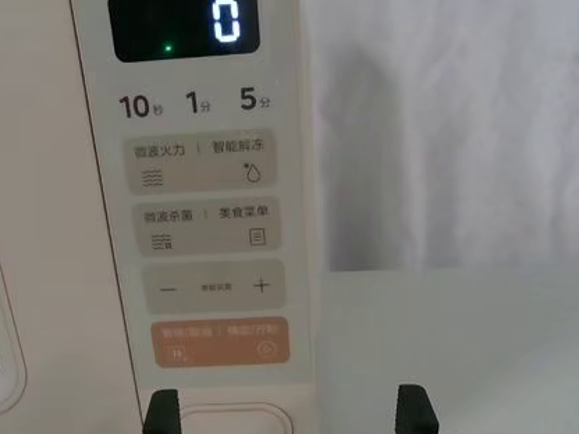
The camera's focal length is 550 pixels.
Operator: Taking depth into account, what's the distance between the button at [230, 431] and the orange key at [217, 341]?
Robot: That's roughly 4.8 centimetres.
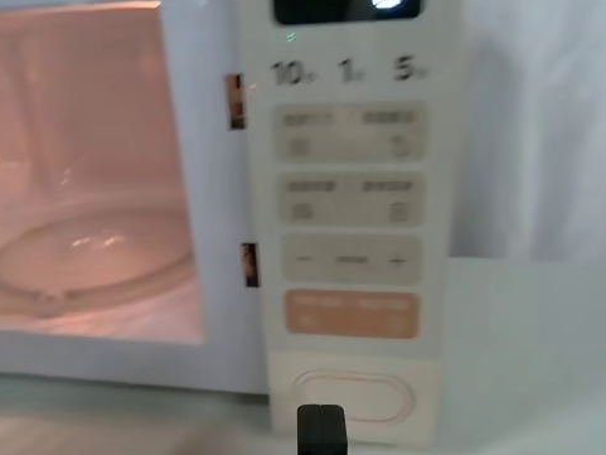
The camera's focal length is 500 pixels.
Operator: Taking depth into account, what's the distance between the button at [353, 397] and the point at [281, 298]?
Robot: That's roughly 6.2 centimetres.
